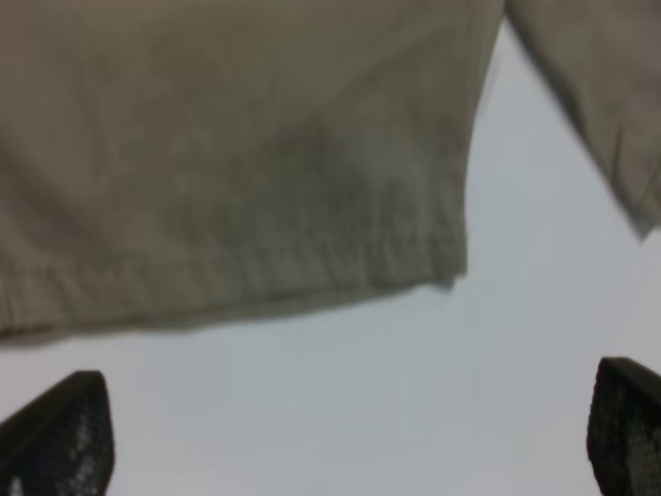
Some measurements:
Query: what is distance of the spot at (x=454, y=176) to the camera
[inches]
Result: I'd estimate 12.6 inches.
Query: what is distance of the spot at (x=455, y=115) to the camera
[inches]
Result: I'd estimate 12.4 inches.
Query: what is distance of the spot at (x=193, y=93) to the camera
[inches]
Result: I'd estimate 10.2 inches.
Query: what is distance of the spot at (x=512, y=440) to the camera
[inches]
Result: I'd estimate 14.0 inches.
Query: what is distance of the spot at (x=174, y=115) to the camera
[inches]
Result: I'd estimate 10.1 inches.
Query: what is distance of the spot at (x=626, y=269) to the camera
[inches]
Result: I'd estimate 15.0 inches.
